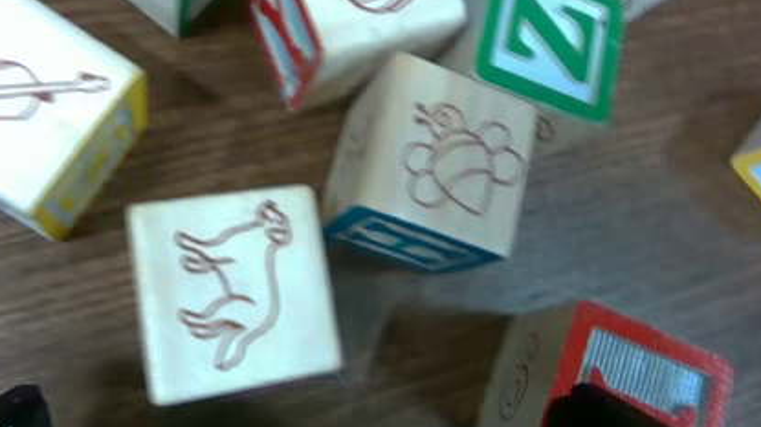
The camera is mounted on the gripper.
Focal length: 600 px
1. If crop_x is updated from the pale cube @ (228, 248)'s center x to the bee cube @ (424, 189)'s center x, does the crop move toward the left or right?
right
2. If an object sitting exactly at the photo's centre swapped places with the pale cube @ (228, 248), which way would the pale cube @ (228, 248) move, right or left?
right
